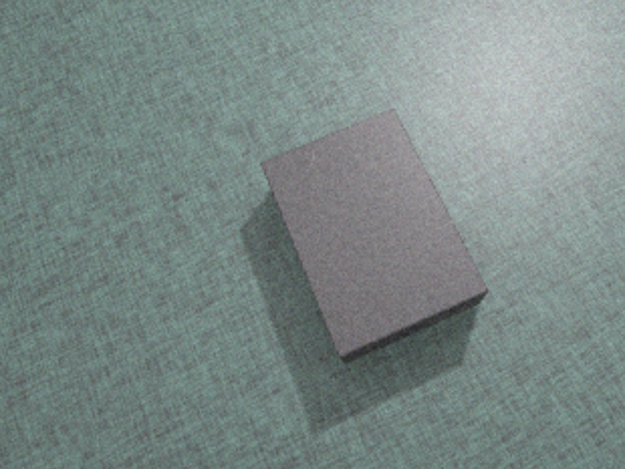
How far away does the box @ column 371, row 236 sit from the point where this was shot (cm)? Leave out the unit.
32.0
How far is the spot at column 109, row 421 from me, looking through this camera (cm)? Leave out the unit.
35.0
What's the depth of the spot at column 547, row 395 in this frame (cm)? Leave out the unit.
32.1
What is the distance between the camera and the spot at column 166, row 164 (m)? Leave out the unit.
0.395
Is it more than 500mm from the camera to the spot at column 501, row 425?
Nope.
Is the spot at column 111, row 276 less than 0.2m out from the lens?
Nope.
